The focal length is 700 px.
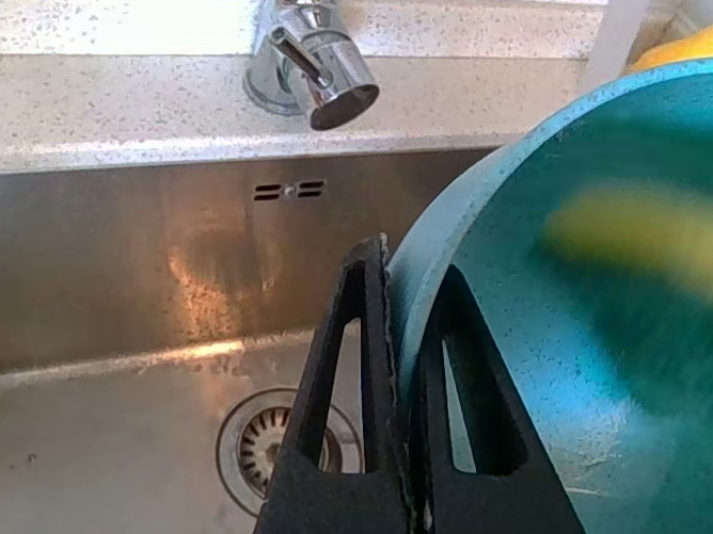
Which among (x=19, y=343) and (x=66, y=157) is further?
(x=19, y=343)

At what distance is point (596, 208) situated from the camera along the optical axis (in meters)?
0.169

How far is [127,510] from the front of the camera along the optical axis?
0.485m

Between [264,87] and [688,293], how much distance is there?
32.4 centimetres

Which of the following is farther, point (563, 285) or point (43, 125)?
point (43, 125)

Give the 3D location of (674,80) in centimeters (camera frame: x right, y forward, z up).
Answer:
(6.0, 13.3, 3.5)

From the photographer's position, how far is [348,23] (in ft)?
1.614

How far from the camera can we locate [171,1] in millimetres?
433

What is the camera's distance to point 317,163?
1.480 ft

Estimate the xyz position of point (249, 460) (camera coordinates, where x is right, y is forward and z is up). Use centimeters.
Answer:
(-8.6, 53.5, -15.5)

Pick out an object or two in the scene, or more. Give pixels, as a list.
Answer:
- yellow pear [695,43]

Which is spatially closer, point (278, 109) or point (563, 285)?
point (563, 285)

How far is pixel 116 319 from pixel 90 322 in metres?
0.019

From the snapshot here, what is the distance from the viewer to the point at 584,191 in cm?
16.5

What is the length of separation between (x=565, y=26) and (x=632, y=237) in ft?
1.499

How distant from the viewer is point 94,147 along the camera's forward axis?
388mm

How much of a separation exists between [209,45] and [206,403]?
0.276 meters

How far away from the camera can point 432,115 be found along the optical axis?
494 millimetres
